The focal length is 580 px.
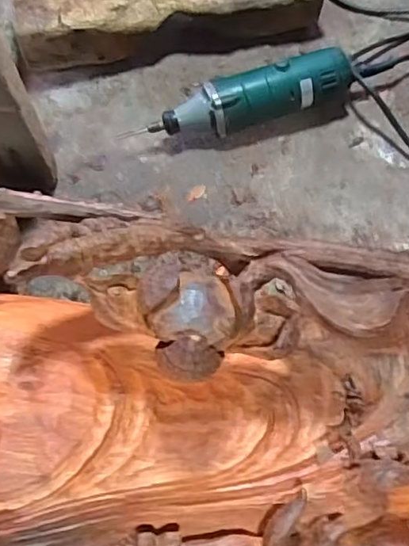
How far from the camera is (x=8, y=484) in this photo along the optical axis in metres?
0.212

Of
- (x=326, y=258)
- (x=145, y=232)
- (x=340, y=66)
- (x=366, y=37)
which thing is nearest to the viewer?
(x=145, y=232)

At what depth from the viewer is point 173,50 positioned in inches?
25.12

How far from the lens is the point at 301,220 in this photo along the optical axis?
0.561 metres

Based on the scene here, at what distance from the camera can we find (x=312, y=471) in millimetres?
235

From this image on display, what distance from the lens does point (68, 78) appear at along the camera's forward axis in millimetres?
642

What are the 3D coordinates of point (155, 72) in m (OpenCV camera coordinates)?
(-0.054, -0.225, 0.640)

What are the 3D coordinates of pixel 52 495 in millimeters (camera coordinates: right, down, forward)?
(-55, 80, 217)

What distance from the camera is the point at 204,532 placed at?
0.790ft

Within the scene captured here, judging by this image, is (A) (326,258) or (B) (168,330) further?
(A) (326,258)

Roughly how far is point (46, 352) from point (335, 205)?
0.401 meters

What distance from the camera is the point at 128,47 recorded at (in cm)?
61.7

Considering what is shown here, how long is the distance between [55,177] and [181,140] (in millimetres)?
132

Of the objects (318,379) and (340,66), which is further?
(340,66)

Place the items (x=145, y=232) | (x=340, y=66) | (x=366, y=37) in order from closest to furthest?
1. (x=145, y=232)
2. (x=340, y=66)
3. (x=366, y=37)

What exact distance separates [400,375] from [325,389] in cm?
3.1

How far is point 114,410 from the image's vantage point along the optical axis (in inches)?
9.01

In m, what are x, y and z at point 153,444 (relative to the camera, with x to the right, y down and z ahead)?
(-0.020, 0.066, 0.230)

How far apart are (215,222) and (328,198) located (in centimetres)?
11.8

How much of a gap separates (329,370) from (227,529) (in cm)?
7.7

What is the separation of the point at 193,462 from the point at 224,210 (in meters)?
0.360

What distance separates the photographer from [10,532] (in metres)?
0.214

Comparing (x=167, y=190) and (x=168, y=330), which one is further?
(x=167, y=190)
